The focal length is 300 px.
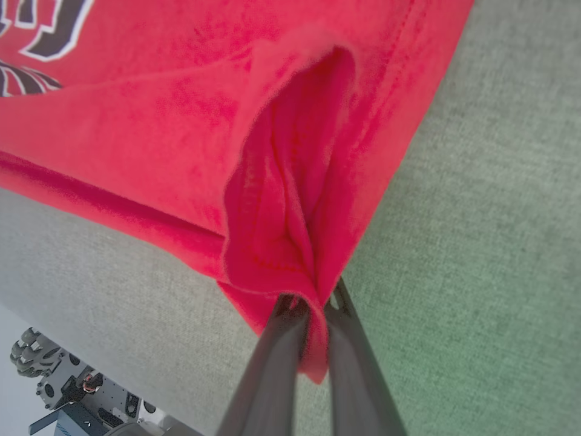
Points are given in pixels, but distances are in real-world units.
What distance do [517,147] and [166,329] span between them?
0.164 m

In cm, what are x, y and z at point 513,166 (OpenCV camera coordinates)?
(7.0, -1.6, 8.9)

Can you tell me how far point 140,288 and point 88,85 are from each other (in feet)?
0.307

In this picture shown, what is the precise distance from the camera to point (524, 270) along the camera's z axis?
0.091 meters

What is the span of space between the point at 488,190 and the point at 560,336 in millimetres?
53

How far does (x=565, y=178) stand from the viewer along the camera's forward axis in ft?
0.276

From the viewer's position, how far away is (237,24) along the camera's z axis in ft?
0.338

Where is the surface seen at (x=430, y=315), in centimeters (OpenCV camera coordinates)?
(4.9, 3.4, 10.2)

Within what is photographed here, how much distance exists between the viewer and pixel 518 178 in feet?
0.290

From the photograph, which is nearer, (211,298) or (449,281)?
(449,281)

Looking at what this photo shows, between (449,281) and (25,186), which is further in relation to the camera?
(25,186)

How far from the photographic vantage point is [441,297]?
100 millimetres

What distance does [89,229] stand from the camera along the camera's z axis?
15.5 cm

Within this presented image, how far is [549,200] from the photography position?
0.283 ft

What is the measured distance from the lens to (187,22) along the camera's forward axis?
0.109 m

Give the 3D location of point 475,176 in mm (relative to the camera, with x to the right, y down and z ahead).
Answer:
(60, -13, 92)

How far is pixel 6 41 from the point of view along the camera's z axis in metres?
0.140

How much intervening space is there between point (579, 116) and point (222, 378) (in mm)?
170

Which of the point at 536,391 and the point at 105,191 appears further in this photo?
the point at 105,191

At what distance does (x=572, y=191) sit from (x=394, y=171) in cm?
5.5

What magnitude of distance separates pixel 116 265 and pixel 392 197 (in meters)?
0.136
